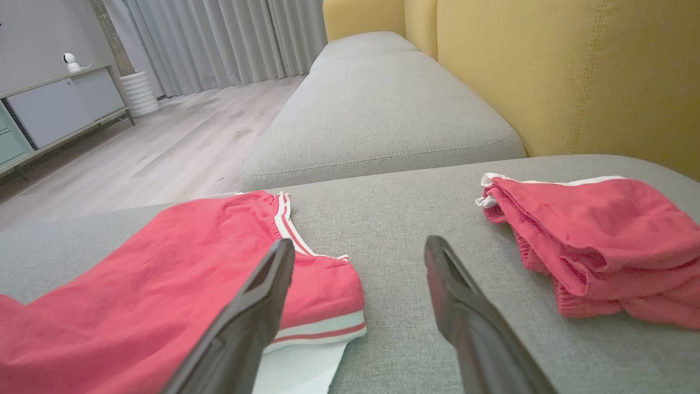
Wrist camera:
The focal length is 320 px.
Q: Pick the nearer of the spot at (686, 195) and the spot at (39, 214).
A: That's the spot at (686, 195).
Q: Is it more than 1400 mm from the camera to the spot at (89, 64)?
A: Yep
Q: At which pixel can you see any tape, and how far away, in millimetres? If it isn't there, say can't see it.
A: can't see it
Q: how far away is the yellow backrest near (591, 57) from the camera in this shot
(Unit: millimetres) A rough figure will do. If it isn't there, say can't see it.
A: Somewhere near 453 mm.
